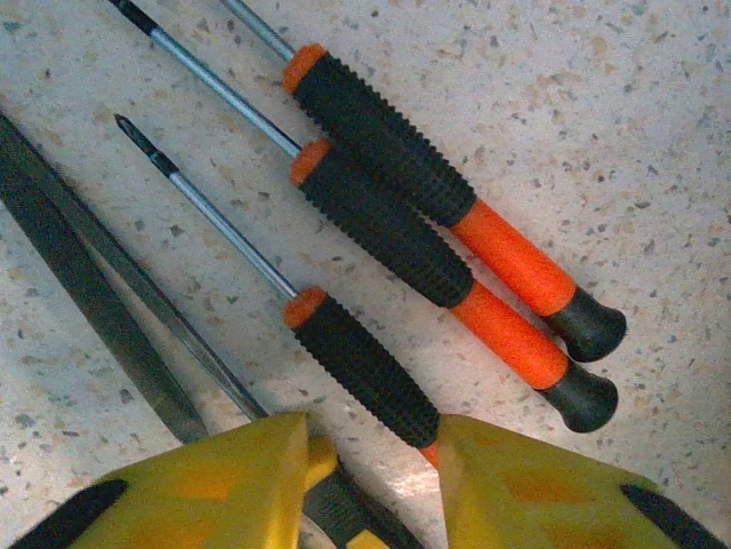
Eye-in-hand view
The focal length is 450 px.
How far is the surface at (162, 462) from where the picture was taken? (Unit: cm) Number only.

7

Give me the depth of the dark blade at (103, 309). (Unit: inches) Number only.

4

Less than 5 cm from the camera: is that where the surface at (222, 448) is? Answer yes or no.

No

